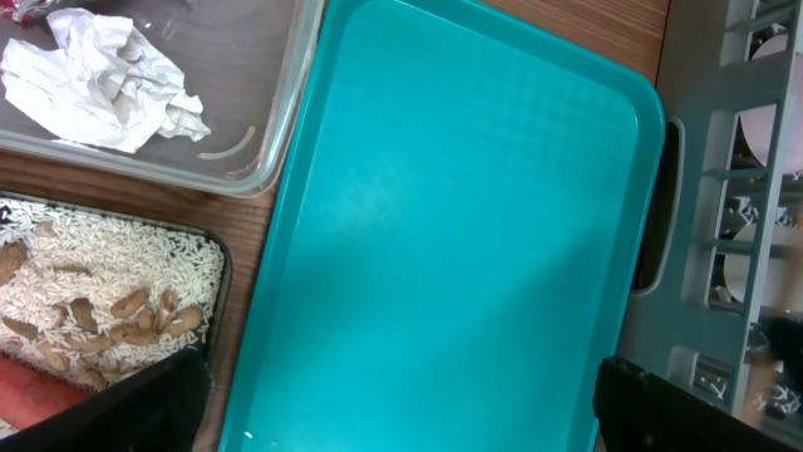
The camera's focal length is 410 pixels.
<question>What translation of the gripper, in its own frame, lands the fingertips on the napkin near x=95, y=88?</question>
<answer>The TCP reaches the napkin near x=95, y=88 after a tool-frame translation of 16.0 cm to the left, 4.4 cm up and 15.0 cm forward.</answer>
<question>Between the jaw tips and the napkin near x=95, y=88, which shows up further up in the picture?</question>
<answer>In the picture, the napkin near x=95, y=88 appears further up.</answer>
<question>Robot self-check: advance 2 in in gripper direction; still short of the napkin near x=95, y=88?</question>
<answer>yes</answer>
